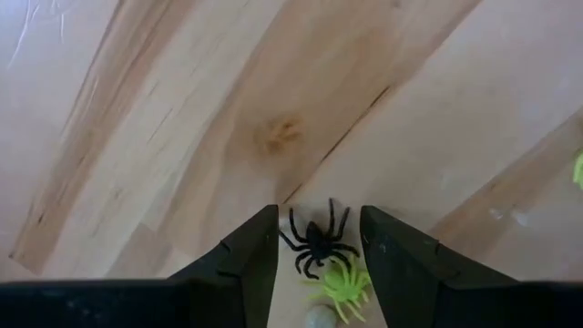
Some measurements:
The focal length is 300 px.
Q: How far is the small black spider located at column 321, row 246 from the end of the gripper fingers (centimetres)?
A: Something like 1.2 cm.
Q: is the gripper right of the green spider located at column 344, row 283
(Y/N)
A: N
